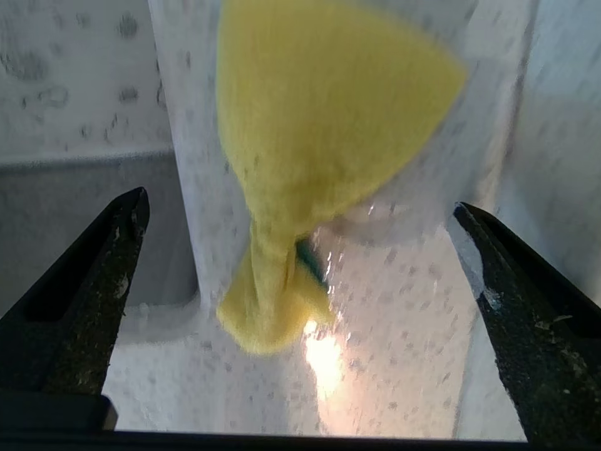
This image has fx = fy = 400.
**Please report the distance between the lens and pixel (253, 370). A rough figure will do.**
169 mm

**Give me the range from the camera to pixel (223, 265). A rough figure will do.**
148 mm

**how far away is pixel (308, 381) from the camera in this shot
A rough figure will do.**
174 mm

**Distance, pixel (253, 370) to pixel (208, 336)? A rough figure will do.**
25 mm

**Please report the distance between the lens and pixel (208, 336). A rough figure will do.**
162 mm

